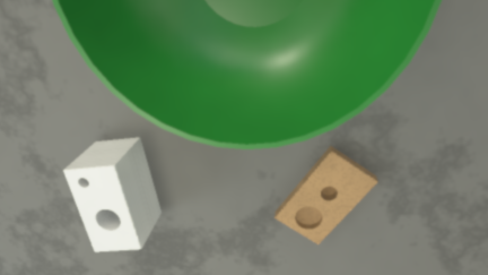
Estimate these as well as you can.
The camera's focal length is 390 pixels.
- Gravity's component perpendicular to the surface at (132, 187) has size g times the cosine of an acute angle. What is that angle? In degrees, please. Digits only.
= 90
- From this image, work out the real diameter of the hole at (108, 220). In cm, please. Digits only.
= 2
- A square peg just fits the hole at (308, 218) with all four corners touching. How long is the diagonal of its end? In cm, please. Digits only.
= 2
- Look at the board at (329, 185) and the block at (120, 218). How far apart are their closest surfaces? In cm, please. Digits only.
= 10
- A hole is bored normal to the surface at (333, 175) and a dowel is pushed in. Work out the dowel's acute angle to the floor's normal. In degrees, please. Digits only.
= 0
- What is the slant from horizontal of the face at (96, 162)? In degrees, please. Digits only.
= 89
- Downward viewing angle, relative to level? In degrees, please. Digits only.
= 66
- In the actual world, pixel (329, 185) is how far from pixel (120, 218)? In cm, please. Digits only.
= 15
